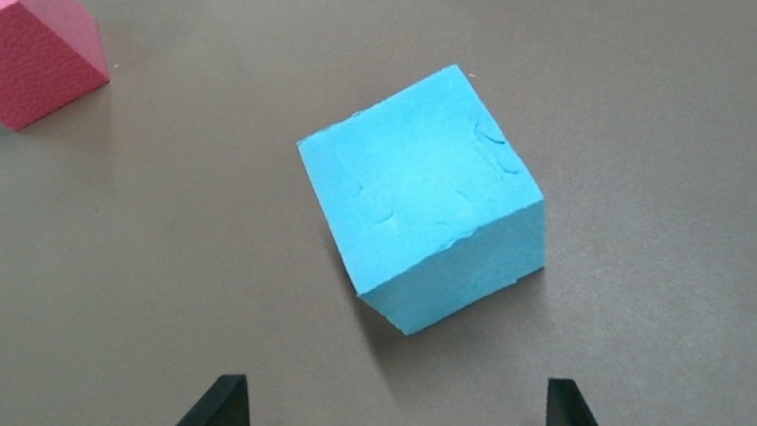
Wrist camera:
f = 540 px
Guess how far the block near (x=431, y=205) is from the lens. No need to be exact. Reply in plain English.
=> Somewhere near 6in.
